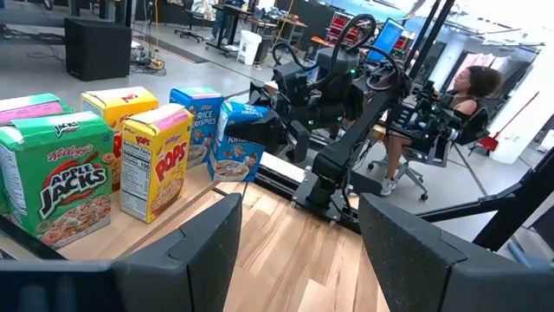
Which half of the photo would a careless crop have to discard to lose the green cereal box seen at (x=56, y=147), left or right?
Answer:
Left
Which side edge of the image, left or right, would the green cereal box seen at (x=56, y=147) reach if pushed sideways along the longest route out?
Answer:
Right
